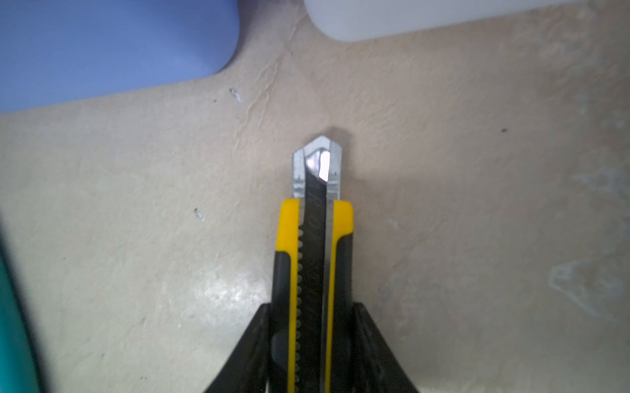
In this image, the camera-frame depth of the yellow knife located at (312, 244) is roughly 3.4 inches.
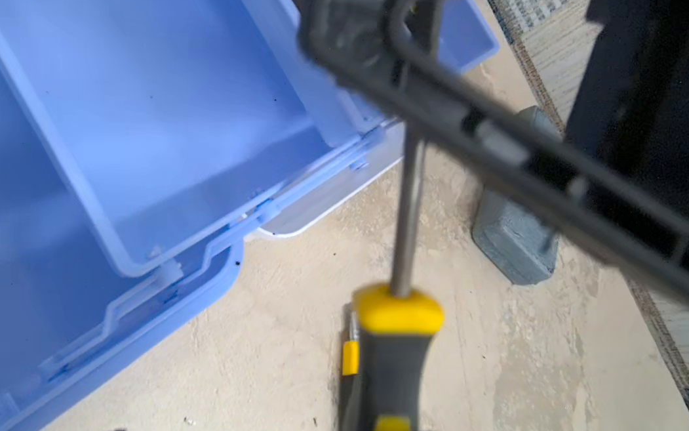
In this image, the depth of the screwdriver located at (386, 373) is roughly 3.5 inches.
